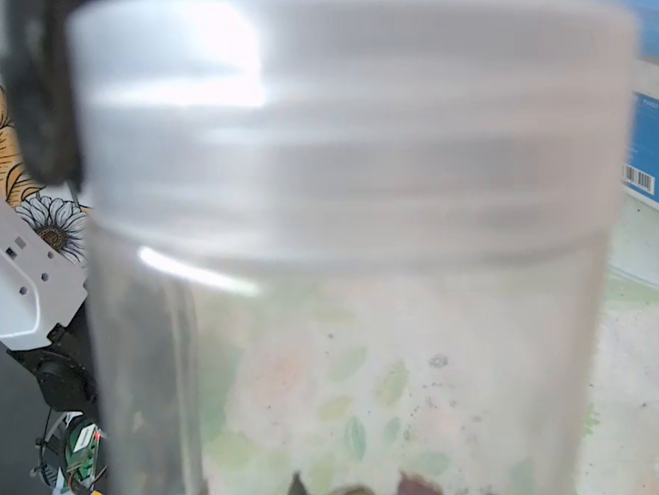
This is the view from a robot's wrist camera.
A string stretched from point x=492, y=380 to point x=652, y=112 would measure 17.6 inches.
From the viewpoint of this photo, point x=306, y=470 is 2.3 inches away.
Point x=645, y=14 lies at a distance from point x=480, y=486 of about 16.4 inches.
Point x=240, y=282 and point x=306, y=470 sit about 0.9 inches from each other.
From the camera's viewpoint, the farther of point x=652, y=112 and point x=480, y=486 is point x=652, y=112.
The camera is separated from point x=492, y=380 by 2.4 inches.
